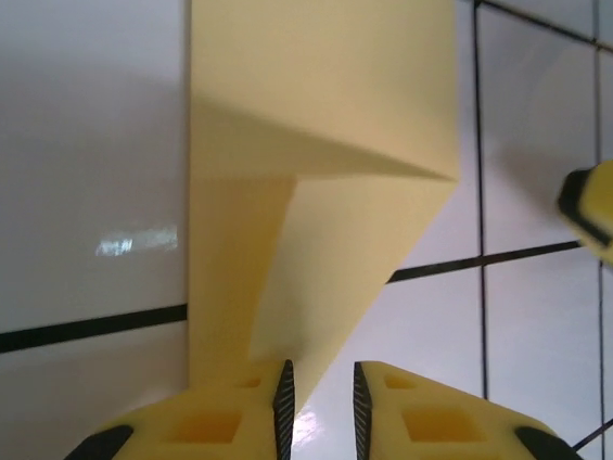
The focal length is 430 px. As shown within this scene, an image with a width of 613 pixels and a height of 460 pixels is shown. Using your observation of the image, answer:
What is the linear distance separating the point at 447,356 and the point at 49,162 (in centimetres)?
13.6

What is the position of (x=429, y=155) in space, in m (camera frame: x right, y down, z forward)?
(0.042, -0.026, 0.147)

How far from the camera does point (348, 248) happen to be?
0.423 feet

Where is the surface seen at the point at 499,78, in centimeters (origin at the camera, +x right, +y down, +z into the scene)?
(7.7, -6.1, 16.8)

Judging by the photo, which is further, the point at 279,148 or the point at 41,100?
the point at 279,148

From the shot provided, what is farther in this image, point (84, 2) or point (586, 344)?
point (586, 344)

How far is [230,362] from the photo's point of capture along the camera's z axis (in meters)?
0.110

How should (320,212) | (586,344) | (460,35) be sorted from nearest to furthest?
1. (320,212)
2. (460,35)
3. (586,344)

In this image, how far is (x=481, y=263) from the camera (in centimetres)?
16.3

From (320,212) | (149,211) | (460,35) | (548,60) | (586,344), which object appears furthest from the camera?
(586,344)

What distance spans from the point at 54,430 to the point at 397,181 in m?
0.111

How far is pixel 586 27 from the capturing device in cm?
20.6

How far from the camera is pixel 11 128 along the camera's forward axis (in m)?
0.084

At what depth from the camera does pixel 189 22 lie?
0.334ft

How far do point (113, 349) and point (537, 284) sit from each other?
17.0 centimetres

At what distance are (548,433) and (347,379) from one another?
7.4 cm

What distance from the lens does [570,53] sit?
198 mm

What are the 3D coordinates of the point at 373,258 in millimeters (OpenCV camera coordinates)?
(21, 9, 134)

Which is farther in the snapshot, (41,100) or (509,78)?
(509,78)

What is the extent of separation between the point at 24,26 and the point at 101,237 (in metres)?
0.044

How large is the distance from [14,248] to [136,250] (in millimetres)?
23

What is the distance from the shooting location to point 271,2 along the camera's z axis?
11.3 centimetres

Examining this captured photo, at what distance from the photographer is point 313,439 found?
0.405ft
